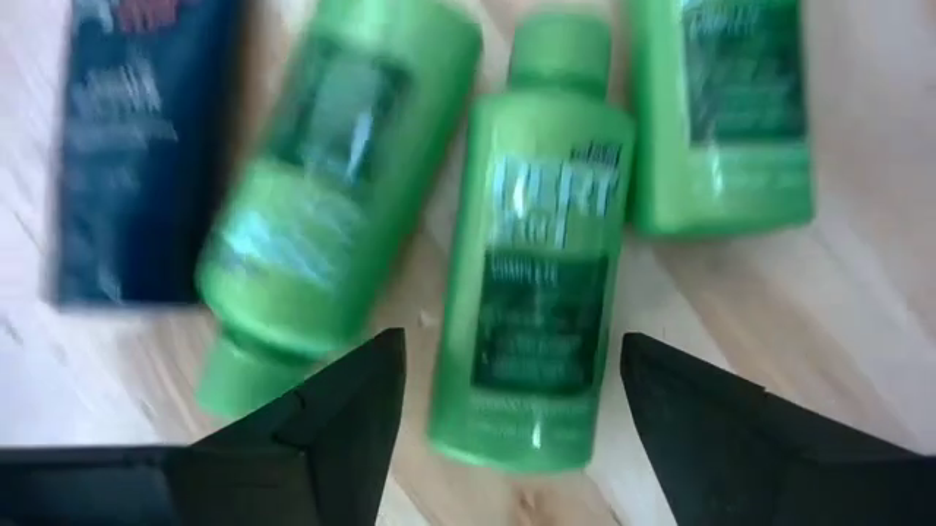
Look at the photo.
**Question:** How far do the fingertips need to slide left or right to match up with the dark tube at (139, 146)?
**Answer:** 8.0 centimetres to the left.

